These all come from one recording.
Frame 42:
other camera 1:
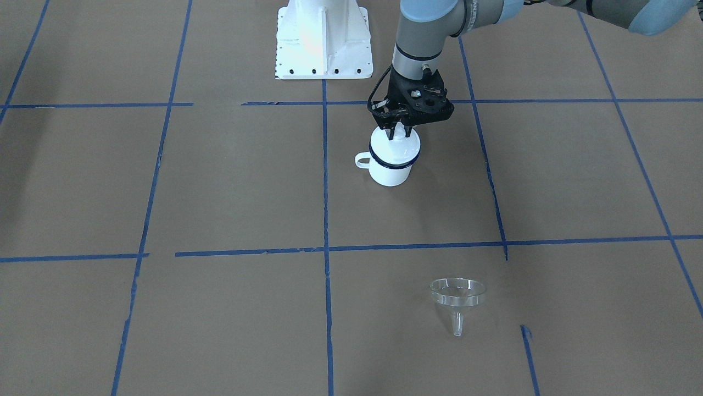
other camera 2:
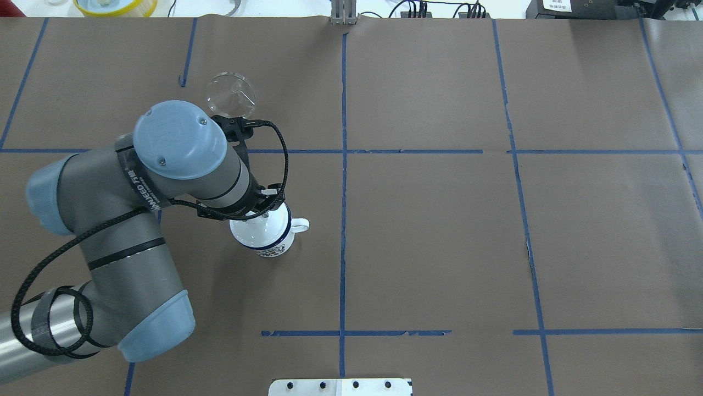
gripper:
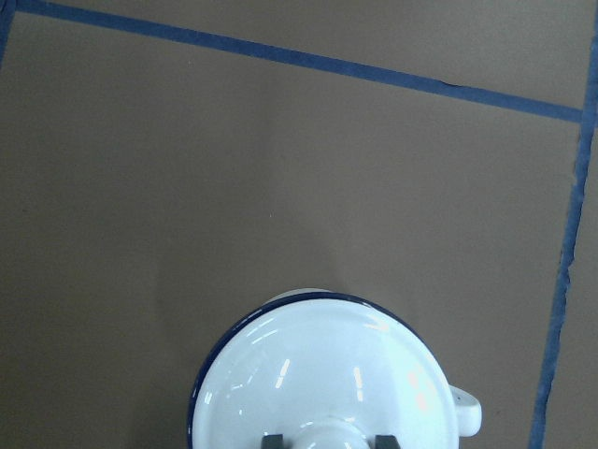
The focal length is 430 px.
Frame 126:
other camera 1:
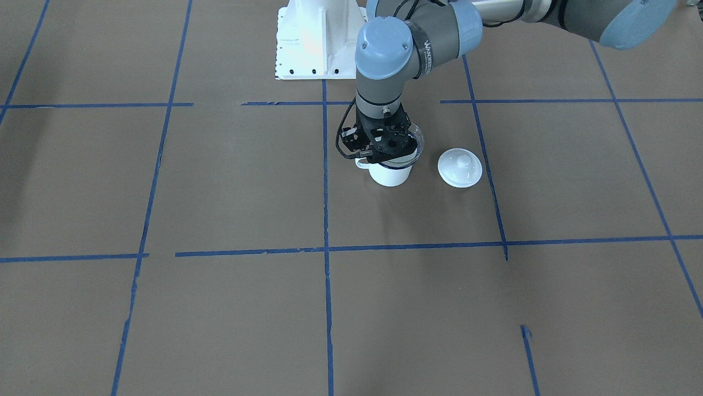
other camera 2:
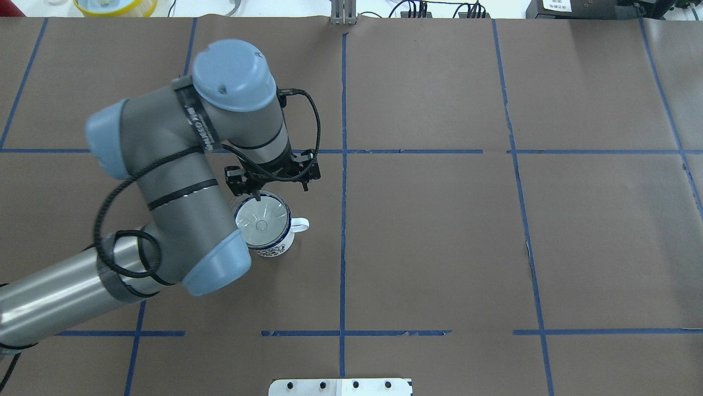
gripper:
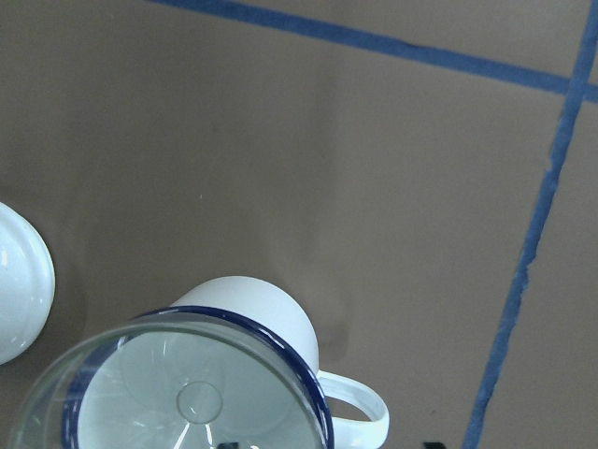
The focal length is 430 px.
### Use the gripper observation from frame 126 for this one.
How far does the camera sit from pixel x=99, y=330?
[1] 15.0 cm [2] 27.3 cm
[2] 27.3 cm

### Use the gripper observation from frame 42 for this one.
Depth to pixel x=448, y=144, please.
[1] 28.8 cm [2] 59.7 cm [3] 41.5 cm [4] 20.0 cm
[1] 28.8 cm

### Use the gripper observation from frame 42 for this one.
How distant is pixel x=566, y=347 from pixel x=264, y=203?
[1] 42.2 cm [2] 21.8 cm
[2] 21.8 cm

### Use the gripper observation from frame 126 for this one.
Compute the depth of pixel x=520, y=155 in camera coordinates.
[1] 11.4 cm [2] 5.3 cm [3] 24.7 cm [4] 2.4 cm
[3] 24.7 cm

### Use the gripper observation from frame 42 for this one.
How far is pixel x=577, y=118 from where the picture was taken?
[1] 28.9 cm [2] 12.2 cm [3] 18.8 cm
[1] 28.9 cm

